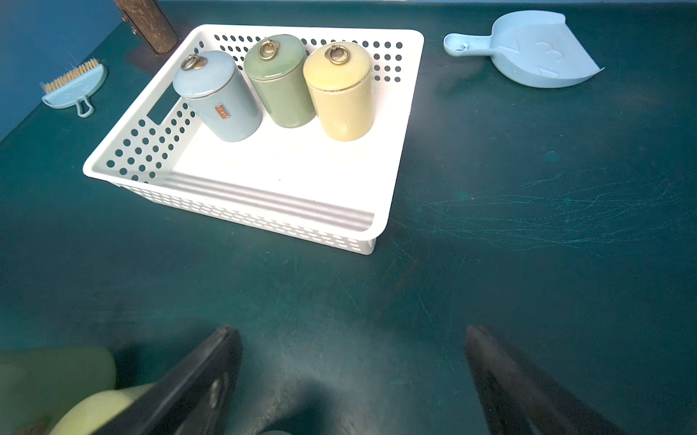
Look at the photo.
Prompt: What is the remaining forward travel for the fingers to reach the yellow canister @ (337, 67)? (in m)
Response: Roughly 0.252 metres ahead of the tips.

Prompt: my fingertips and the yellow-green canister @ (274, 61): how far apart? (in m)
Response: 0.313 metres from the fingertips.

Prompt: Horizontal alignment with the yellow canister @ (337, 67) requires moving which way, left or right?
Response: I'm going with left.

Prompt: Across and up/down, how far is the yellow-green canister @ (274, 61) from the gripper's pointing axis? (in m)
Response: Go 0.093 metres left and 0.105 metres up.

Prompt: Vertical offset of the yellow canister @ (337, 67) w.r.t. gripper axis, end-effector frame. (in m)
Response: Move 0.098 metres up.

